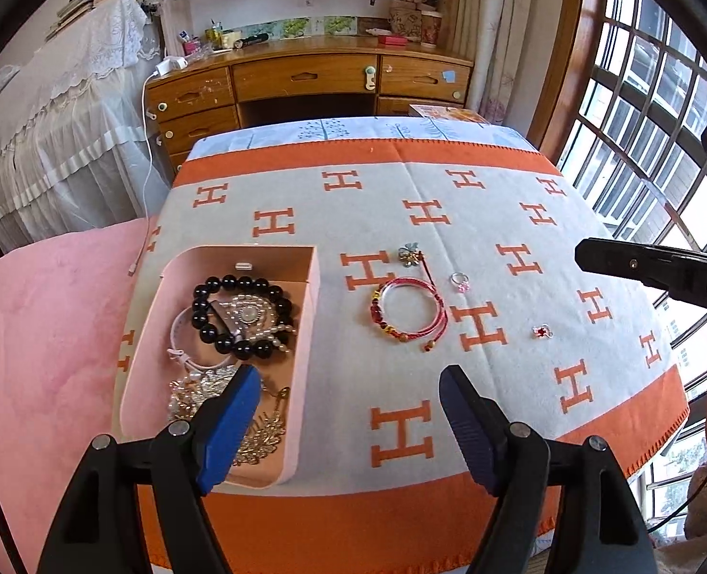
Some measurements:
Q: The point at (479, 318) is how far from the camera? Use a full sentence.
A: Along the camera's viewing axis, the point at (479, 318) is 9.8 in out.
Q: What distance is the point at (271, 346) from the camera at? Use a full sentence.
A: The estimated depth of the point at (271, 346) from the camera is 8.2 in.
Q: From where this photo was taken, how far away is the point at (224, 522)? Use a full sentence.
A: The camera sees the point at (224, 522) at a depth of 5.8 in.
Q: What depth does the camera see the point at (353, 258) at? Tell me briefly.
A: The camera depth at the point at (353, 258) is 11.2 in.
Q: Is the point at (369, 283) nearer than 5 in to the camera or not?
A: No.
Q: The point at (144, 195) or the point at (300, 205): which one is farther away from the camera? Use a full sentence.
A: Comparing the point at (144, 195) with the point at (300, 205), the object at greater depth is the point at (144, 195).
